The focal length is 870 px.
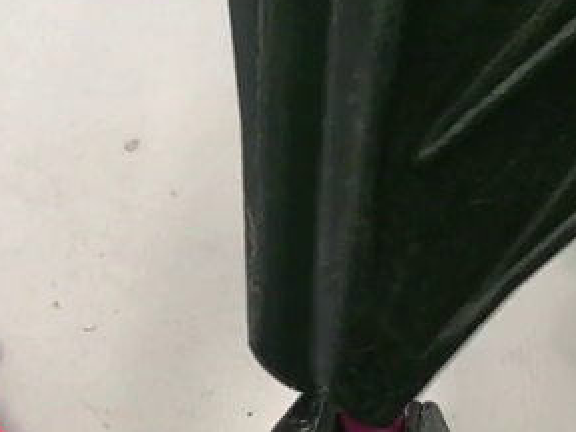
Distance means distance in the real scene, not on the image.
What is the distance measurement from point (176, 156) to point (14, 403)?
0.201 m

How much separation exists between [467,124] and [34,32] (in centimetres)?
63.7

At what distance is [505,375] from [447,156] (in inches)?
16.31

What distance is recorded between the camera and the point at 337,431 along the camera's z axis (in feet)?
0.405

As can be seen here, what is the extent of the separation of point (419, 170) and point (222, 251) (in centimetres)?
45.8

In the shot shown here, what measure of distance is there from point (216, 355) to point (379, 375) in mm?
412

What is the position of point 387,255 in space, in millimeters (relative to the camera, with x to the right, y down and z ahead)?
(13, 5, 111)

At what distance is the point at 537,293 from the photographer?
0.531 metres

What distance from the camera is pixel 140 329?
0.532 metres

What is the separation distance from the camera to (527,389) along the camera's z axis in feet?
1.611

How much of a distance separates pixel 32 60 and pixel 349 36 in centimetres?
61.0

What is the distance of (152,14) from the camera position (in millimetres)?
710

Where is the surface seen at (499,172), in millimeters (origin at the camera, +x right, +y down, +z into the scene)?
(28, -6, 114)

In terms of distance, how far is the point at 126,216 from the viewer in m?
0.587

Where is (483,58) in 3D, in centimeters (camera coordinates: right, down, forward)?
(2.6, -2.0, 11.2)

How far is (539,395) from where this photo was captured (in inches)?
19.22

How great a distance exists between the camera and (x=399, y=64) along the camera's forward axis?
4.26 inches

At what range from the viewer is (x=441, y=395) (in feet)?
1.611
